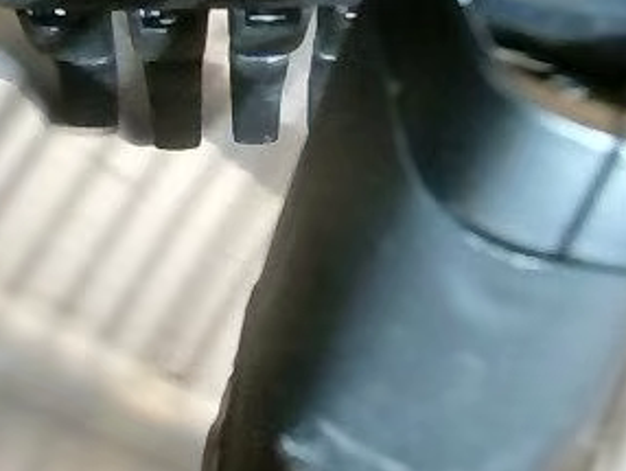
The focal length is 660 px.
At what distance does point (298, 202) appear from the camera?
67 mm

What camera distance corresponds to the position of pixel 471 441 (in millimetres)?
67

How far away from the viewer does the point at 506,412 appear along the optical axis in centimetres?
6.5

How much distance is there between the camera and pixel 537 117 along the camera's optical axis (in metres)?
0.048

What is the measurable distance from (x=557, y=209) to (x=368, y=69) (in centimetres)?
1.9

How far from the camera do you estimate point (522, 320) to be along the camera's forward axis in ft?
0.193

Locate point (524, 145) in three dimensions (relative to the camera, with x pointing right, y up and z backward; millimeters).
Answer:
(15, 7, -49)

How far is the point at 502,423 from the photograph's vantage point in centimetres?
6.5

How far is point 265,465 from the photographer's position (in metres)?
0.073

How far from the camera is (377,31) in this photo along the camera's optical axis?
56mm

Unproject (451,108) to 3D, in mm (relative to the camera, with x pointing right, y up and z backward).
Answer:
(10, 10, -51)

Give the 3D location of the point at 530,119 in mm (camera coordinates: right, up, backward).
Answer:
(15, 8, -48)

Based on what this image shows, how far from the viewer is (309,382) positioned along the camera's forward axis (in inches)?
2.64
